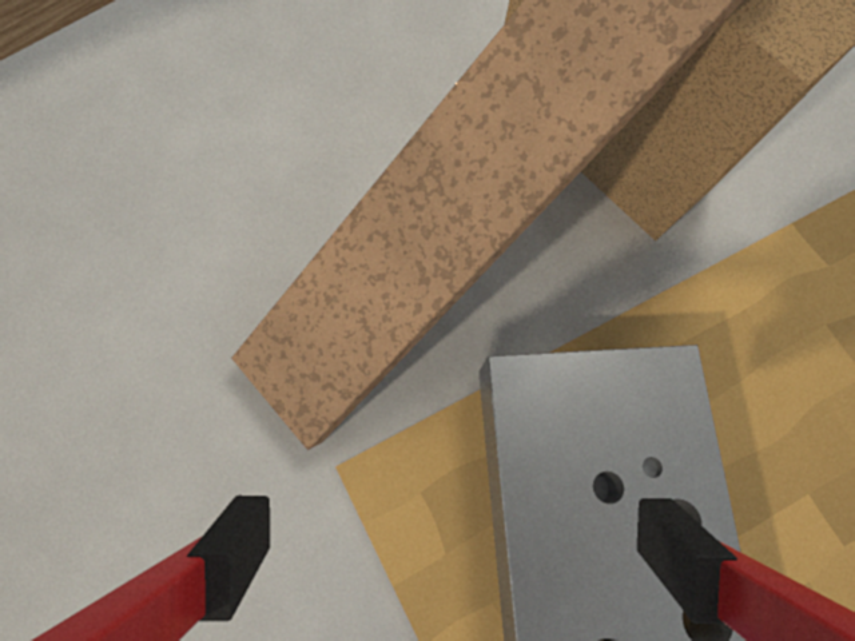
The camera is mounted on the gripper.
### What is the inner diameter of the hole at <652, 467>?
Approximately 0.008 m.

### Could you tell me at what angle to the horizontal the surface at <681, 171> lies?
Approximately 90 degrees.

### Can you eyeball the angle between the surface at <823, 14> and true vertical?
Approximately 90 degrees.

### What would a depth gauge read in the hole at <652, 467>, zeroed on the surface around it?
Approximately 0.005 m.

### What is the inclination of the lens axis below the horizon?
Approximately 73 degrees.

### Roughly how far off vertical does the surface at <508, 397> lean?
Approximately 90 degrees.

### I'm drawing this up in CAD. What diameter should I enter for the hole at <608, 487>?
Approximately 0.012 m.

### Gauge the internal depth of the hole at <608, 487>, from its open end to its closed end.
Approximately 0.017 m.

